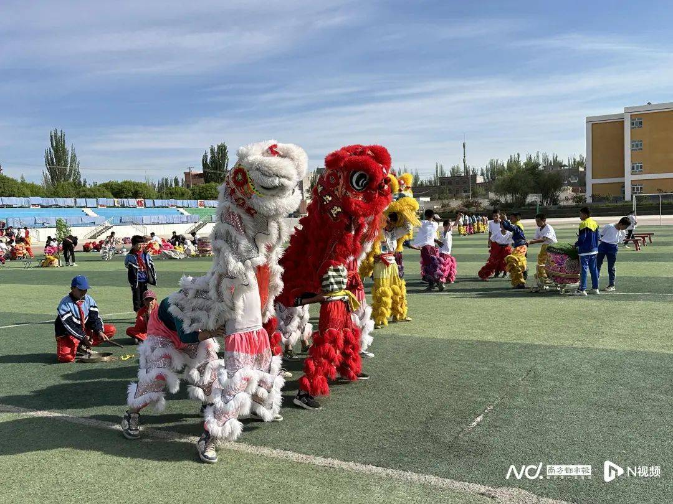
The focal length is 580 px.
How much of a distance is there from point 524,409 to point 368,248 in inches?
83.9

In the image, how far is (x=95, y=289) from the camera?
14961 millimetres

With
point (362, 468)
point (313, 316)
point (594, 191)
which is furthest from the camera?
point (594, 191)

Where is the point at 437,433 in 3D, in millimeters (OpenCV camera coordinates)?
(783, 1405, 4484)

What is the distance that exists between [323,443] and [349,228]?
2053mm

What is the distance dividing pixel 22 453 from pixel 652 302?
9741 mm

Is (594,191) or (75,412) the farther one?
(594,191)

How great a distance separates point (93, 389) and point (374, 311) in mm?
4153

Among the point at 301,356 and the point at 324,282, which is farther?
the point at 301,356

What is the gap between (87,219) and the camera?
147ft

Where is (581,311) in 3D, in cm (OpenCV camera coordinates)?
(405, 98, 956)

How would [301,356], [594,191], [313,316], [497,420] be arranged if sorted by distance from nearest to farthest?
[497,420] → [301,356] → [313,316] → [594,191]

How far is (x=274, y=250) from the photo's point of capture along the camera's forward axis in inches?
179

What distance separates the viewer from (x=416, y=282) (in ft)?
47.5

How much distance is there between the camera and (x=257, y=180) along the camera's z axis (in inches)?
166

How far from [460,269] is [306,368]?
40.6 ft

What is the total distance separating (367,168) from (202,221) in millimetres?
46691

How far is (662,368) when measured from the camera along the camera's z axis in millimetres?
6031

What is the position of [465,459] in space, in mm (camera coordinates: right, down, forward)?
(892, 1440, 4016)

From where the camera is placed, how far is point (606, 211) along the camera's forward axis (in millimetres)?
57625

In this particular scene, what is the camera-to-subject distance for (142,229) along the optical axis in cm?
4622

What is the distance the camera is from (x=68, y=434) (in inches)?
185
